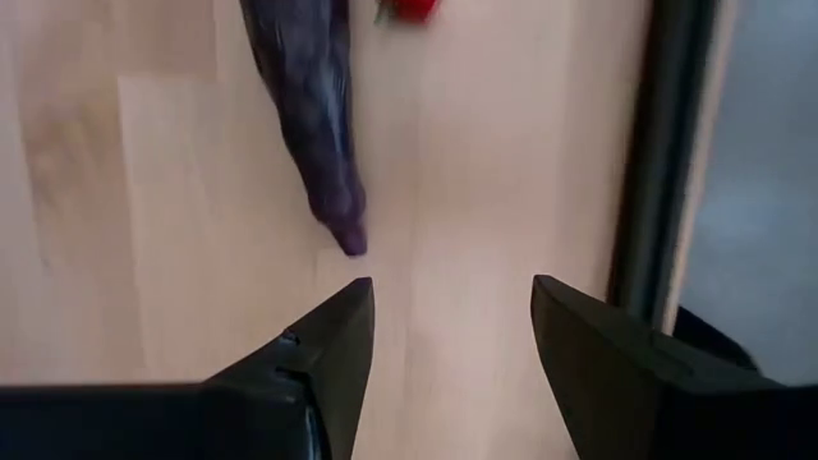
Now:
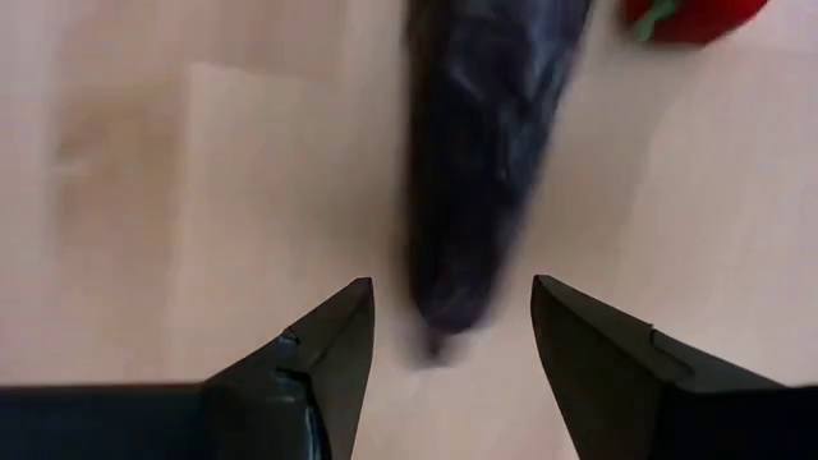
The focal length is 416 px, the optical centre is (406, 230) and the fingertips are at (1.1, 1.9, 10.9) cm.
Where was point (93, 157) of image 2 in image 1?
[59, 161]
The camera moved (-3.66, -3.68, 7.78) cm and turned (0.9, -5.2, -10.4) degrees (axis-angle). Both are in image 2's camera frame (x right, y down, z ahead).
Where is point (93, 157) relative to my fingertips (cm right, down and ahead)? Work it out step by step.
Match in image 1: (59, 161)
Lens distortion: small
With the camera's turn undone = (59, 161) rotated by (-0.9, 5.2, 10.4) degrees = (135, 118)
Disparity in x = 135 − 93 = 42 px
Pixels from centre = 135 − 406 = -271 px
Depth = (focal length × move right − pixels from centre × move ahead) / disparity = (416 × (-3.66) − (-271) × 7.78) / 42 = (-1522.56 − (-2108.38)) / 42 = 585.82 / 42 = 13.9 cm
Right of the camera ≈ -10.6 cm
Down from the camera ≈ -2.5 cm
Offset = (right, down, depth) − fingertips = (-10.6, -2.5, 13.9) − (1.1, 1.9, 10.9) = (-11.7, -4.4, 3.0) cm
If I closed now, would that point be between the fingertips? no
